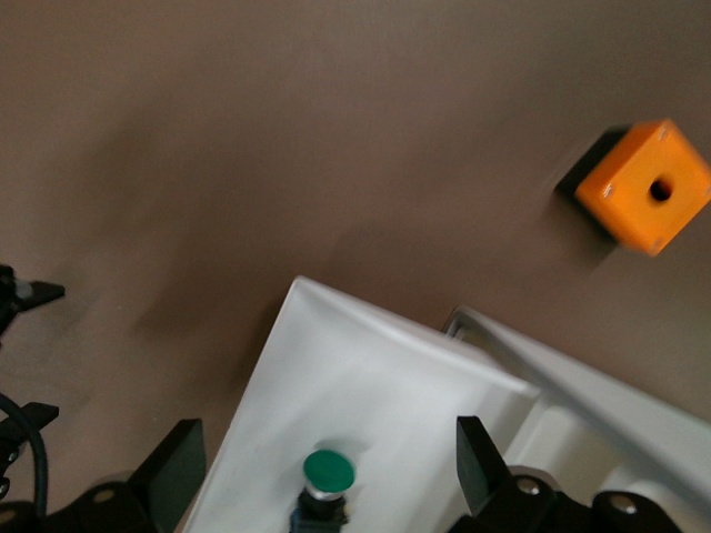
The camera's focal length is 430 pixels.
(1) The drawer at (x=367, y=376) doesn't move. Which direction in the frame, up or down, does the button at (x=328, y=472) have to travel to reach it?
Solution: up
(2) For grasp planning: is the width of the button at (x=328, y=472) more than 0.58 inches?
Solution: yes
